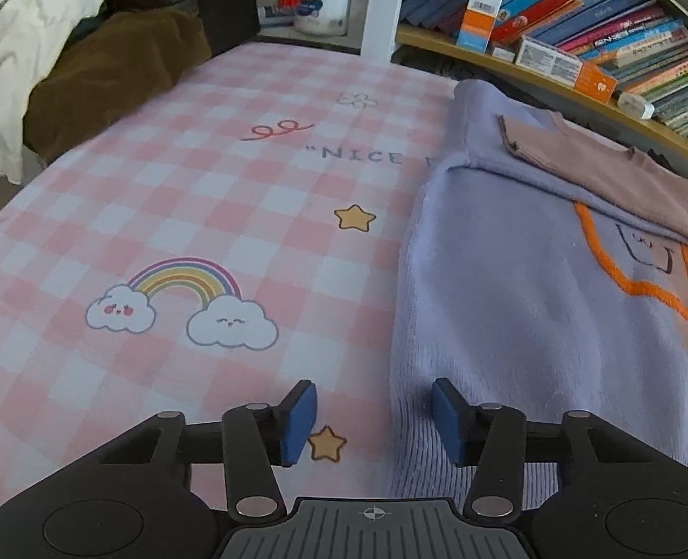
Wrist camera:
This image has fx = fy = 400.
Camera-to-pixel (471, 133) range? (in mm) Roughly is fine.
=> 316
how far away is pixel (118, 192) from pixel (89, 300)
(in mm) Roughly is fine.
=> 96
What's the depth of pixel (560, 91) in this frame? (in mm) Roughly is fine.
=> 443
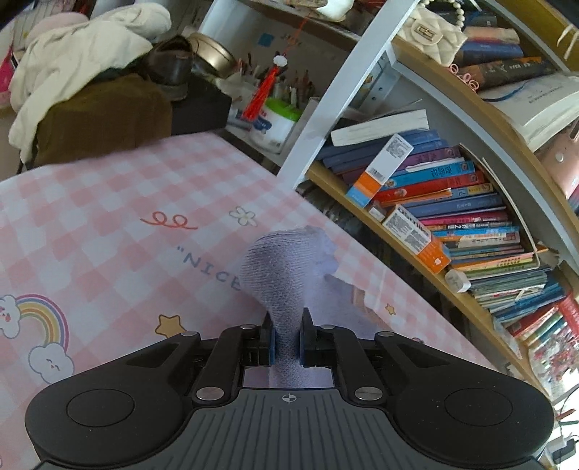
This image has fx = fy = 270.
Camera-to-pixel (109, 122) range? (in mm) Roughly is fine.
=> 268
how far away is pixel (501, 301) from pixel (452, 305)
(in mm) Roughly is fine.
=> 210
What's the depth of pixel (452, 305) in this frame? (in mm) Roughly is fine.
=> 664
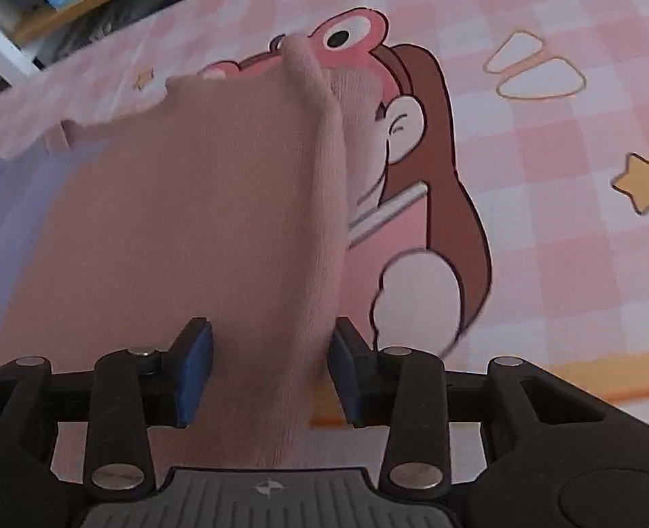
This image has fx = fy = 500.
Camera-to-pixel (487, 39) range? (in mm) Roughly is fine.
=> 218
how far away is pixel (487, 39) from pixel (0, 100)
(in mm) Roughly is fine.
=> 549
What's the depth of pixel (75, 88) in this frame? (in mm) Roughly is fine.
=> 395
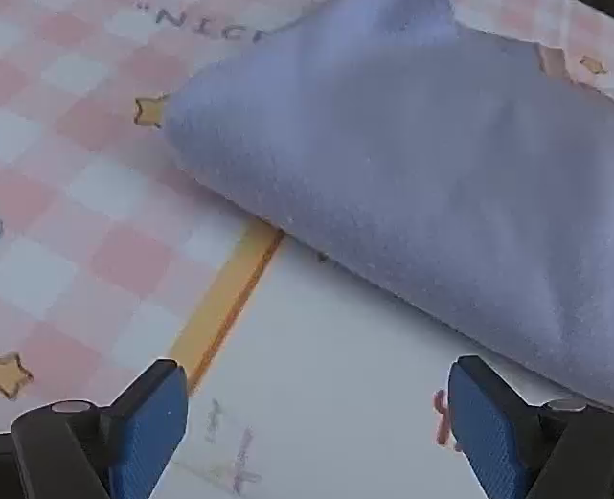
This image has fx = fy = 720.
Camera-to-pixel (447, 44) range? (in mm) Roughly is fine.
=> 355
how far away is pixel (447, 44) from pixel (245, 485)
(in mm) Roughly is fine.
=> 248
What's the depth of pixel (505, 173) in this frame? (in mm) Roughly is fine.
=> 295
